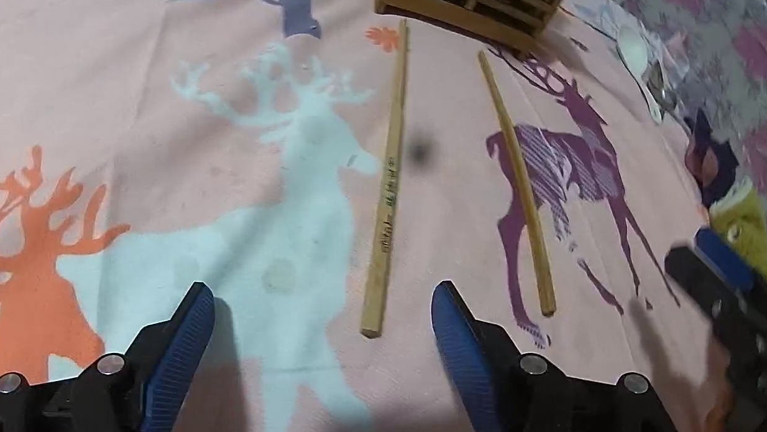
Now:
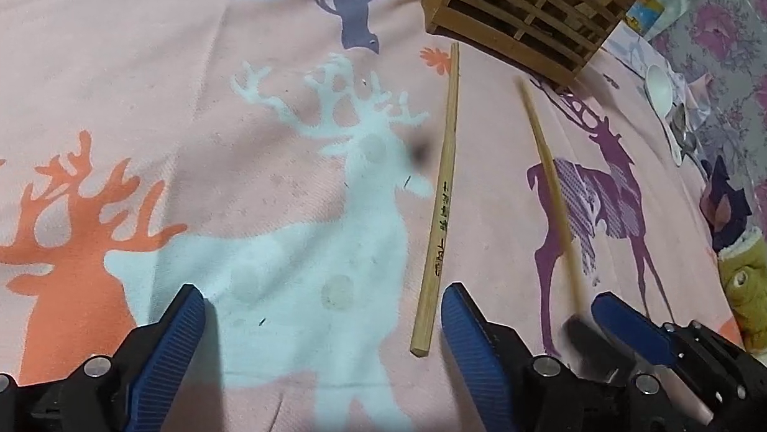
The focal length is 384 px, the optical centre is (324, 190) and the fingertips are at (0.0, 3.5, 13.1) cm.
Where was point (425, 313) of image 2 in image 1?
[374, 291]
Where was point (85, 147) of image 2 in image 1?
[37, 161]
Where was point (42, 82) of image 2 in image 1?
out of view
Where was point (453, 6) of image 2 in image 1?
out of view
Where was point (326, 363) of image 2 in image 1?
[271, 348]
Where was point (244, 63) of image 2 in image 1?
[183, 63]
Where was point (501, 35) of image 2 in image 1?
[453, 7]
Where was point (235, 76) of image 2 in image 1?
[174, 76]
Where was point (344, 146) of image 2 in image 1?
[282, 131]
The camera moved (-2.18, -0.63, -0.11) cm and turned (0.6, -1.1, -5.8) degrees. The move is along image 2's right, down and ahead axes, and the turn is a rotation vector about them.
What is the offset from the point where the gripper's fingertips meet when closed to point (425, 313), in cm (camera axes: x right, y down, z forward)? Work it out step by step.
Match in image 1: (374, 291)
Lens distortion: too large to triangulate
Estimated depth ≈ 14.2 cm
Right of the camera ≈ 4.0 cm
Down from the camera ≈ 4.8 cm
Offset = (right, down, depth) − fingertips = (4.0, 4.8, 14.2) − (0.0, 3.5, 13.1) = (4.0, 1.3, 1.1) cm
Between the fingers? maybe
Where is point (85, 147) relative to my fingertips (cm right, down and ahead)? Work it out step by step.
Match in image 1: (37, 161)
Lens distortion: too large to triangulate
Estimated depth ≈ 13.6 cm
Right of the camera ≈ -9.9 cm
Down from the camera ≈ -1.8 cm
Offset = (right, down, depth) − fingertips = (-9.9, -1.8, 13.6) − (0.0, 3.5, 13.1) = (-9.9, -5.3, 0.5) cm
Between the fingers? no
